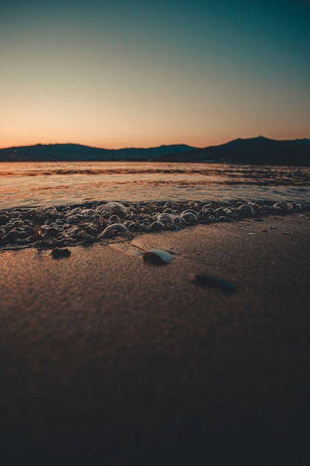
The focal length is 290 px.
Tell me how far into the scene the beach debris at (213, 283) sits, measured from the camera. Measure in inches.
Approx. 9.2in
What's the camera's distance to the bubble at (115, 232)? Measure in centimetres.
Approx. 37.0cm
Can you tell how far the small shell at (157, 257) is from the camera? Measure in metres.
Approx. 0.282m
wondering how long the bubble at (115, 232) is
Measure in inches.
Approx. 1.5in
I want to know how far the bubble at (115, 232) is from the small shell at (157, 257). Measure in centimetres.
Approx. 10.6cm
